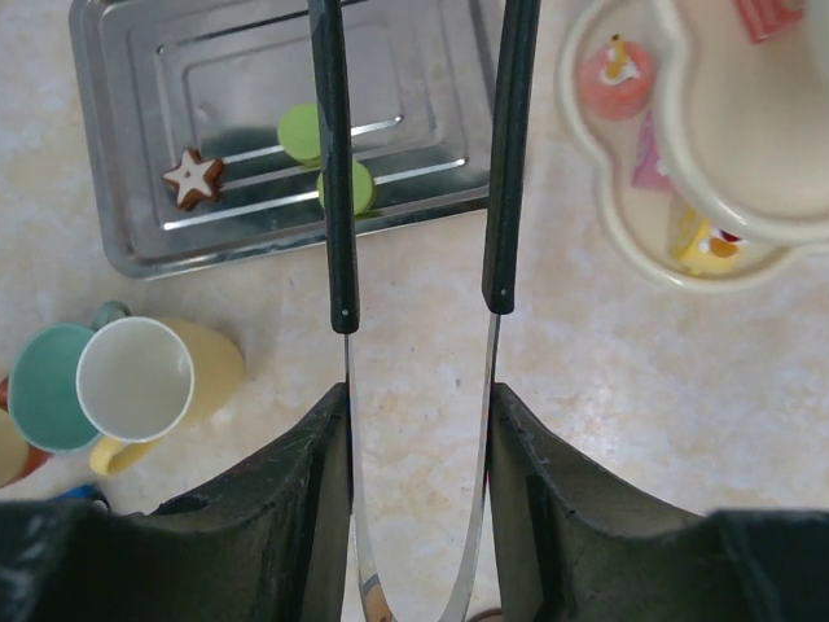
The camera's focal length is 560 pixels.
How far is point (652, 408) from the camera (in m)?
0.427
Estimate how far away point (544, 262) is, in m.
0.437
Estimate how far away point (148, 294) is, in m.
0.465
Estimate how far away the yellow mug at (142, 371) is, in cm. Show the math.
Physical span ≈ 8.0 cm
Edge pixels: (112, 323), (176, 427)
Span in the image = √((176 − 112)² + (427 − 323)²) = 122 px
Distance = focal length × physical span / span in the image = 560 × 8.0 / 122 = 36.7 cm
